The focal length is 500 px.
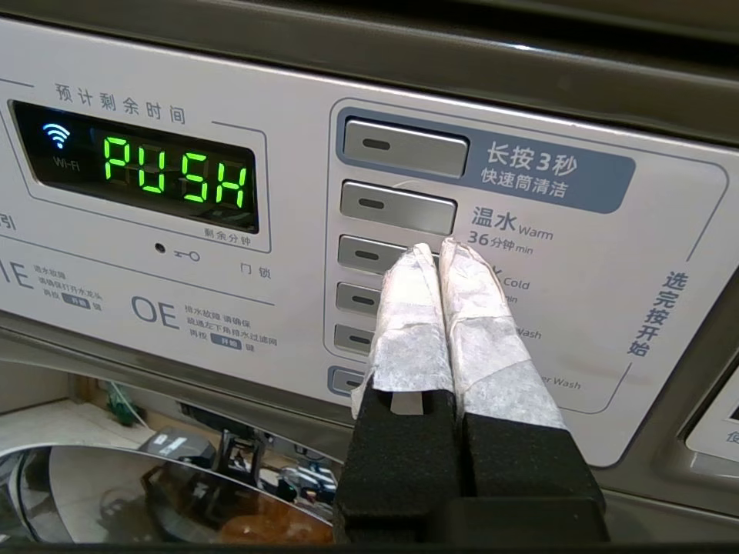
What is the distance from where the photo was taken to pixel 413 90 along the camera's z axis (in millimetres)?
107

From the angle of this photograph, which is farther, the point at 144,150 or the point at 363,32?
the point at 144,150

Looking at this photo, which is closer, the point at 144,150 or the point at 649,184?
the point at 649,184

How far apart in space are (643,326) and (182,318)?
136mm

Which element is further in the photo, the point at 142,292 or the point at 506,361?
the point at 142,292

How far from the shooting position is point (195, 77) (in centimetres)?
11.7

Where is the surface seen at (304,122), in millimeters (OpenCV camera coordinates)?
(-15, -35, 117)

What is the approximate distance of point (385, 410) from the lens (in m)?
0.08

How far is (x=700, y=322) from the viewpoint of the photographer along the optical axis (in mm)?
122

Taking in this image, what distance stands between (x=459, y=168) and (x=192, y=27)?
0.07 metres

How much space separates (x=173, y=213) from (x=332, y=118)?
57mm

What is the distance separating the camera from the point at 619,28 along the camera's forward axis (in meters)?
0.09

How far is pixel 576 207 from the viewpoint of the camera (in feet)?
0.37

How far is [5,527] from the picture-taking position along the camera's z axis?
1.230 feet

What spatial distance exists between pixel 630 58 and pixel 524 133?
0.02m

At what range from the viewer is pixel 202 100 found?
12.1cm

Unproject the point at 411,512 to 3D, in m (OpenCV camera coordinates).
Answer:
(0.005, 0.031, 0.066)
